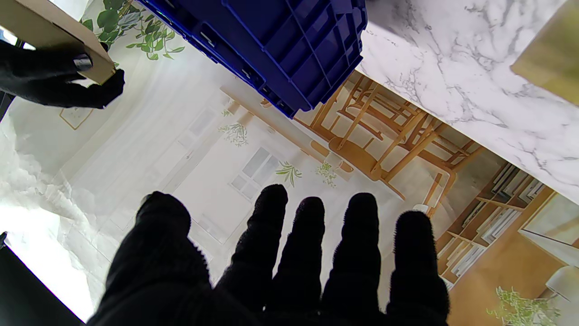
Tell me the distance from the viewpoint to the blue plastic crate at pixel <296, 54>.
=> Approximately 199 millimeters
